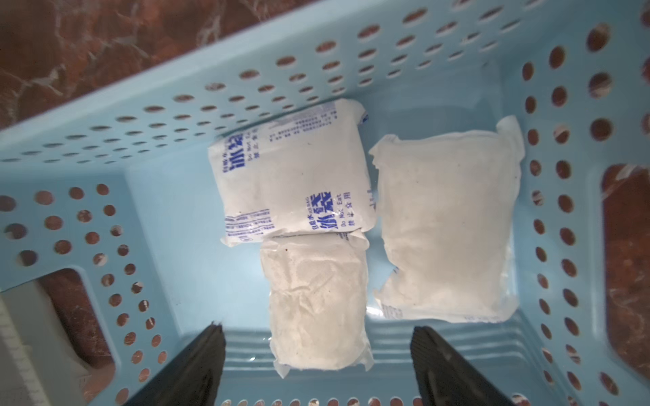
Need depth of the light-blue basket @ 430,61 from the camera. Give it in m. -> 0.112 m
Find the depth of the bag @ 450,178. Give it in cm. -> 11.5 cm
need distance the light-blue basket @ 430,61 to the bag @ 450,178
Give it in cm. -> 5.5 cm
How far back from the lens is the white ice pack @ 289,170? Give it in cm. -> 12.7 cm
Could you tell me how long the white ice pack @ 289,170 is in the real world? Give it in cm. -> 8.9 cm
